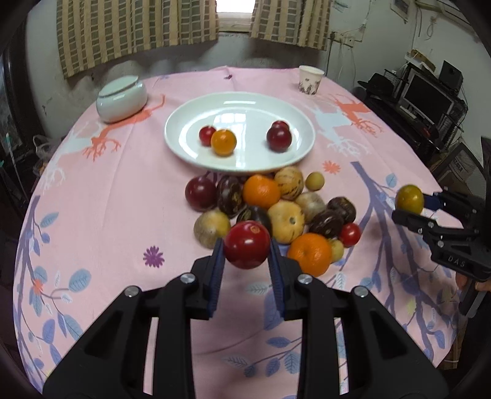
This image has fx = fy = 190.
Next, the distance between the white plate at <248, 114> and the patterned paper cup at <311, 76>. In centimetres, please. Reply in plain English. The estimated distance from the patterned paper cup at <311, 76> to the white plate at <248, 114> is 23.5 centimetres.
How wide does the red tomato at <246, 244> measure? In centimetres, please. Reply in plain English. Side to side, the width of the red tomato at <246, 244> is about 2.7 centimetres.
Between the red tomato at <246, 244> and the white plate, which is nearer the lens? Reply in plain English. The white plate and the red tomato at <246, 244> differ in depth, and the closer of them is the red tomato.
